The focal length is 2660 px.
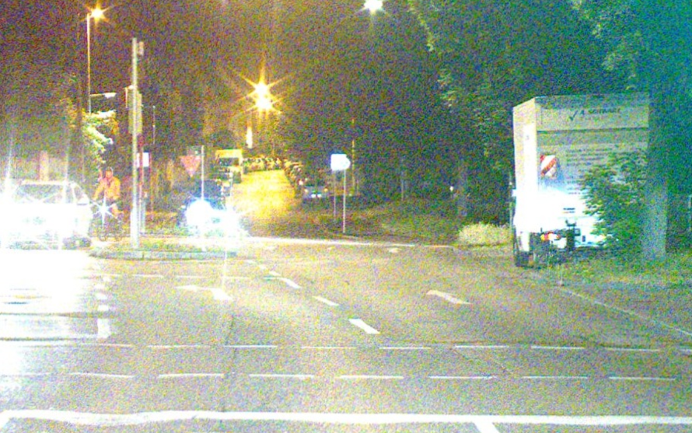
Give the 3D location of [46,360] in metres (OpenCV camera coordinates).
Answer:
(-2.57, 1.23, 22.76)

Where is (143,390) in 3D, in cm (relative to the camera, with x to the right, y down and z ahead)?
(-147, 126, 1933)

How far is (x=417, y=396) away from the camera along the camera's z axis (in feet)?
62.6

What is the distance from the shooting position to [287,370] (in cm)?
2171

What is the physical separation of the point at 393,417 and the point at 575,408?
1.54m

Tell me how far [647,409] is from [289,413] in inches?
97.8

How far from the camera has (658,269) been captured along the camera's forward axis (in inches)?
1616

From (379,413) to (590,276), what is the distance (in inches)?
925

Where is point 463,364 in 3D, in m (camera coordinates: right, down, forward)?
(1.01, 1.26, 22.87)

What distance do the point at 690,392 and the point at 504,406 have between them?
6.99 feet

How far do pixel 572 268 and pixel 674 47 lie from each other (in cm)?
427

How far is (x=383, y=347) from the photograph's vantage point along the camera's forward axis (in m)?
25.1

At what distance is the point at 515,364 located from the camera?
897 inches

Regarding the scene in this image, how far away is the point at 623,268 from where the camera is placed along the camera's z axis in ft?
138

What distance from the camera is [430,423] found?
55.4ft

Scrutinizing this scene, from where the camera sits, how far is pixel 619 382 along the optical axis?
2063 centimetres

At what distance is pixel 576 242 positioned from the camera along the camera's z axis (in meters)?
46.1
